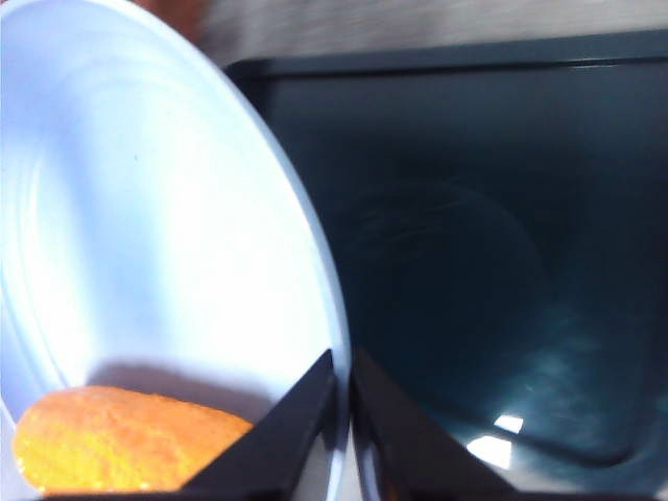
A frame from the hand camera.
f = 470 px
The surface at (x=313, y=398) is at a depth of 9.2 centimetres.
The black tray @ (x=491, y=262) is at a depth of 19.5 centimetres.
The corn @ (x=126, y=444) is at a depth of 13.5 centimetres.
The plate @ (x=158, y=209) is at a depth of 15.1 centimetres.
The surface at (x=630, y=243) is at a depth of 16.9 centimetres.
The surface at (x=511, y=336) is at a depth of 18.8 centimetres.
